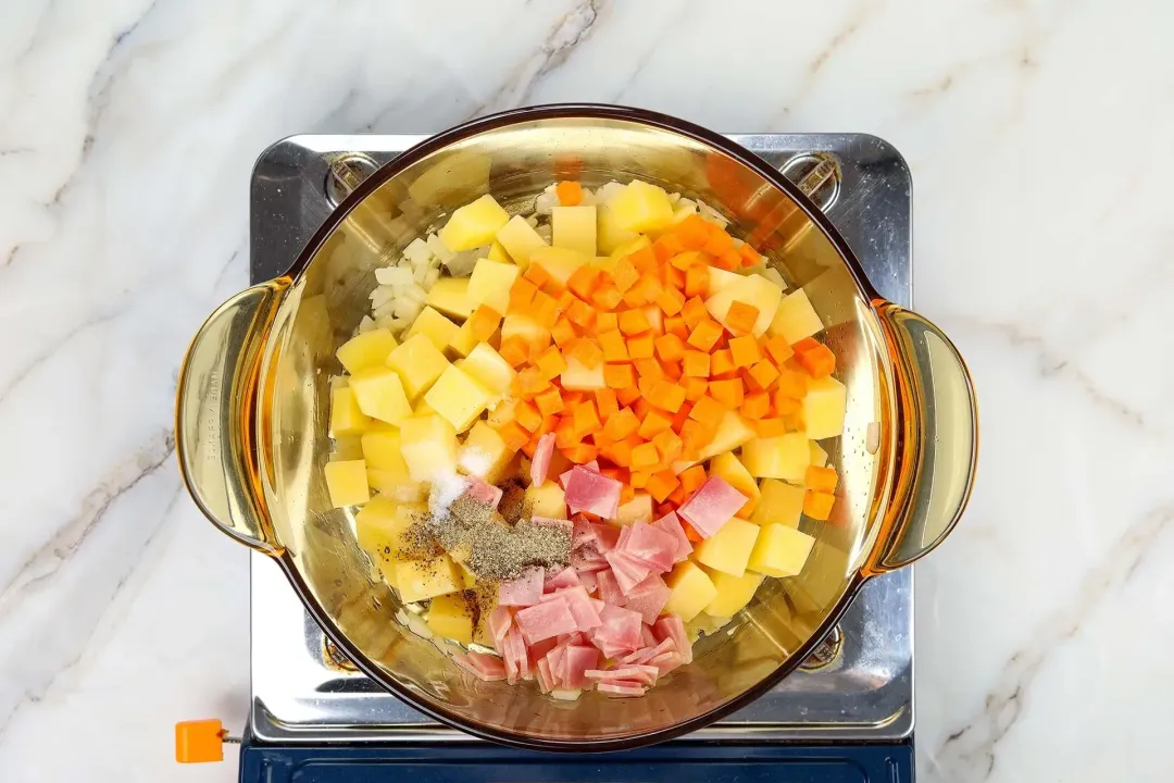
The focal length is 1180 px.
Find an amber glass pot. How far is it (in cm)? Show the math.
Position in the image: (516, 159)
Edges: (182, 394), (974, 440)
Span in pixels = sqrt((974 - 182)^2 + (440 - 394)^2) = 793 px
True span: about 31.6 cm
Distance = focal length * true span / span in pixels = 1180 * 31.6 / 793 = 47.0 cm
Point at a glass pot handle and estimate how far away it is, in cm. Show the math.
Position in the image: (226, 415)
Edges: (224, 531), (234, 296)
Span in pixels = sqrt((234 - 224)^2 + (531 - 296)^2) = 235 px
True span: about 8.8 cm
Distance = focal length * true span / span in pixels = 1180 * 8.8 / 235 = 44.2 cm
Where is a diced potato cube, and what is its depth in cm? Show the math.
Position in the image: (749, 296)
Edges: (706, 299), (781, 299)
Span in pixels = 781 - 706 = 75 px
True span: about 3.0 cm
Distance = focal length * true span / span in pixels = 1180 * 3.0 / 75 = 47.2 cm
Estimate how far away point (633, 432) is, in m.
0.47
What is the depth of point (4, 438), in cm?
58.6
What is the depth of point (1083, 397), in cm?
58.6
